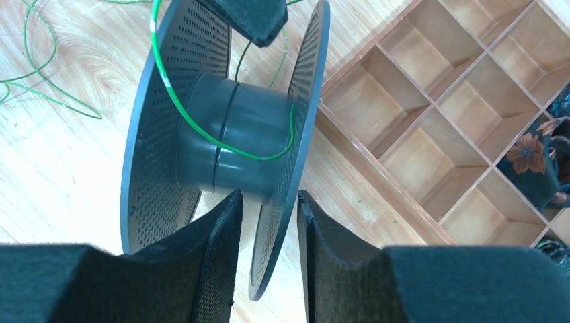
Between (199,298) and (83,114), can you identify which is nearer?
(199,298)

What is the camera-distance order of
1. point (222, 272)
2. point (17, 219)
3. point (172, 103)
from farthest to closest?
point (17, 219) > point (172, 103) > point (222, 272)

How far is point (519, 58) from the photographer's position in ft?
1.146

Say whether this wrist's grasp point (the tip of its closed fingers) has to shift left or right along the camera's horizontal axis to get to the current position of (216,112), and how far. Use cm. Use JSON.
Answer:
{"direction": "left", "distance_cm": 3.1}

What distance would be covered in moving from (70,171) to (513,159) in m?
0.440

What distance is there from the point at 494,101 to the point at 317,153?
0.216m

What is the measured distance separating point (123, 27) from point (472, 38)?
36.6 centimetres

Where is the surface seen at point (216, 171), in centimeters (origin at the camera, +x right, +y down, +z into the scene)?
(-3.9, 0.7, 17.0)

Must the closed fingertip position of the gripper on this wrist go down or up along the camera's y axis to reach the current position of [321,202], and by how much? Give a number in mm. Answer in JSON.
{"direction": "down", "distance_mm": 26}

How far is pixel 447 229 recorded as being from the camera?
32.1 centimetres

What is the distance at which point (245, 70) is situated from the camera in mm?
314

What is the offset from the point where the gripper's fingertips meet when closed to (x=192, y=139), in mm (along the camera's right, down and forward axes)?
(-45, -31, 16)

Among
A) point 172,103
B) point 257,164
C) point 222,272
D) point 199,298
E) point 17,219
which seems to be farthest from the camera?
point 17,219

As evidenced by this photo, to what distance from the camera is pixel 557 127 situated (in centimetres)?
27.3

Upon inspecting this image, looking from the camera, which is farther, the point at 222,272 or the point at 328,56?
the point at 328,56

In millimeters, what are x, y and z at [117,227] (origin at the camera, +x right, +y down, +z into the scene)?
(-165, 67, 287)

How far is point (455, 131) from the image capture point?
0.287 meters

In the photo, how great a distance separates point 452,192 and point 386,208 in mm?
67

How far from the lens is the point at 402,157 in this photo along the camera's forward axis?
32.3cm

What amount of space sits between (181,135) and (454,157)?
296mm

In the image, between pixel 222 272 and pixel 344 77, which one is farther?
pixel 344 77

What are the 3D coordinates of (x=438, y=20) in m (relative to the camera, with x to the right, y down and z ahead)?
(0.169, -0.150, 0.310)

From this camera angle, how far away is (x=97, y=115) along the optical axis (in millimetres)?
294

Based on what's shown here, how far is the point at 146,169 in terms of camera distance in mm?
134

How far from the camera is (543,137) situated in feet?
0.857

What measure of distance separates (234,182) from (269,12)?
0.374 ft

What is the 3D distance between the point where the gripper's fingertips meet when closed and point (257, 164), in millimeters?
26
